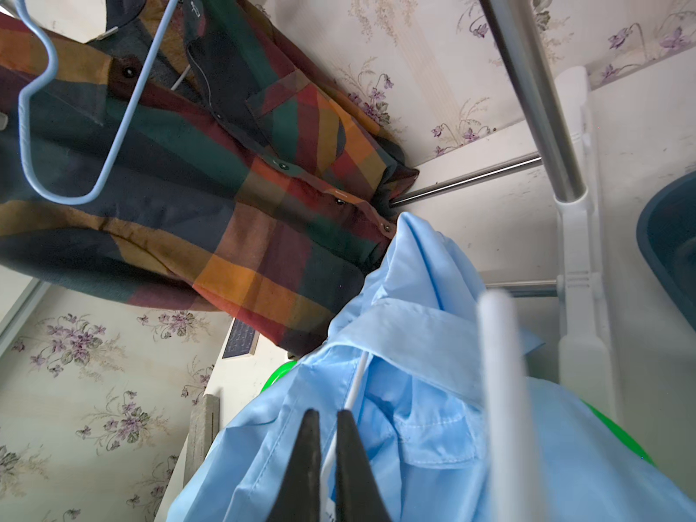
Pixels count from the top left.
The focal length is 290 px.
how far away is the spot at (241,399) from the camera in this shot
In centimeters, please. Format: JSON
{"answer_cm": 57.4}
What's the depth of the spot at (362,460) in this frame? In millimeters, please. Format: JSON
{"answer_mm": 73}
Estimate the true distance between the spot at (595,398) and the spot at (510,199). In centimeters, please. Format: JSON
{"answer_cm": 23.9}
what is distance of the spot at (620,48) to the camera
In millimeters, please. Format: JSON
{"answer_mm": 391}
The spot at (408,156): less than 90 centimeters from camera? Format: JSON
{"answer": true}
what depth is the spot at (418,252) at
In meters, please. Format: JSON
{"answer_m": 0.218}
